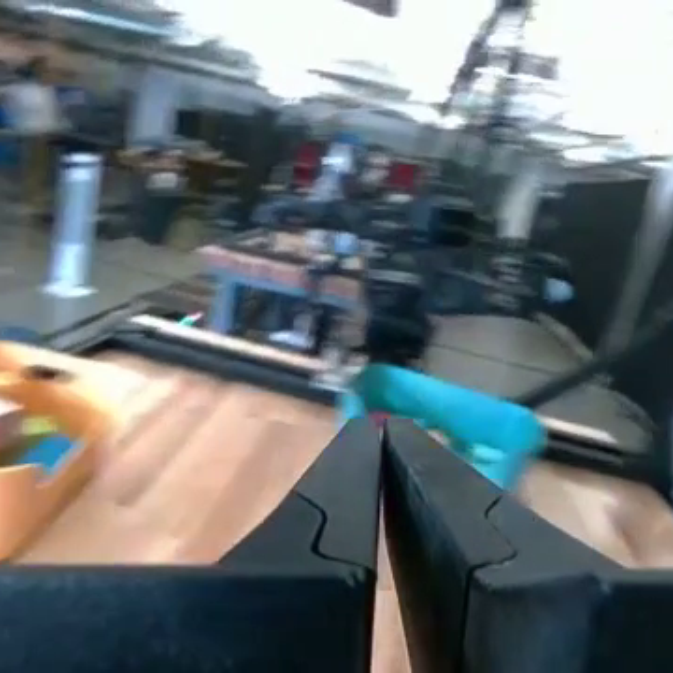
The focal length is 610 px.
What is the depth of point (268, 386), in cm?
79.4
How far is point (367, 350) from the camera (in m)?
0.803
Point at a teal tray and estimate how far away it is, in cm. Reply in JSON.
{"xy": [492, 429], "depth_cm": 70.4}
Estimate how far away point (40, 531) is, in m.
0.427
